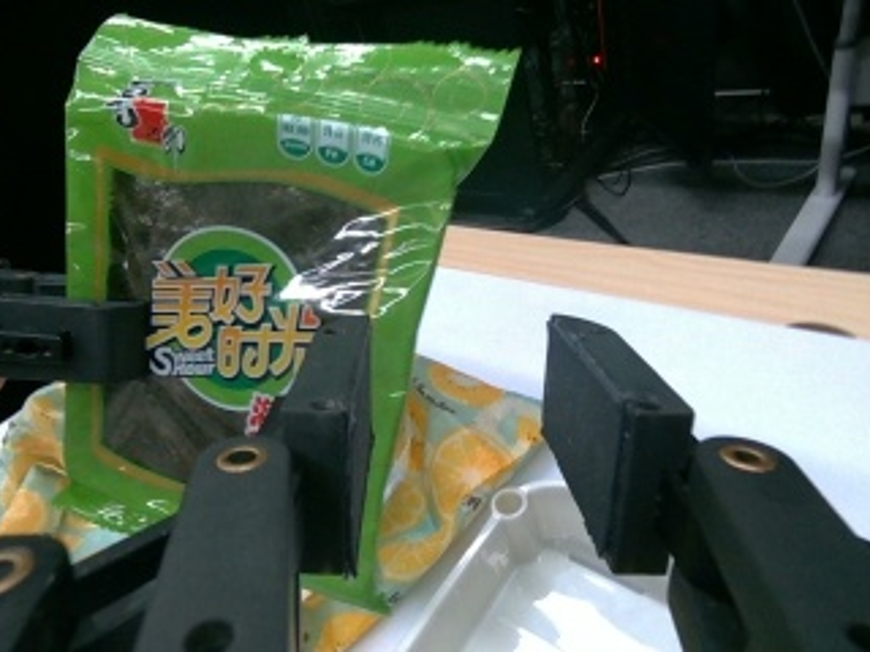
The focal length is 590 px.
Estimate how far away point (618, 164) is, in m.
1.971
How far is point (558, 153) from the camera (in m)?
1.832
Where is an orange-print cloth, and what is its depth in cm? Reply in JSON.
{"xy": [471, 430], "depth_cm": 31.2}
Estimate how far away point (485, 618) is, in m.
0.261
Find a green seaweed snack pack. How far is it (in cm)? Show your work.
Location: (273, 156)
Edges: (68, 237), (416, 323)
Apparent size = √((416 - 68)² + (323 - 237)²) = 358 px
Actual size ≈ 10.5 cm
Distance from the camera = focal length × actual size / apparent size = 590 × 10.5 / 358 = 17.3 cm
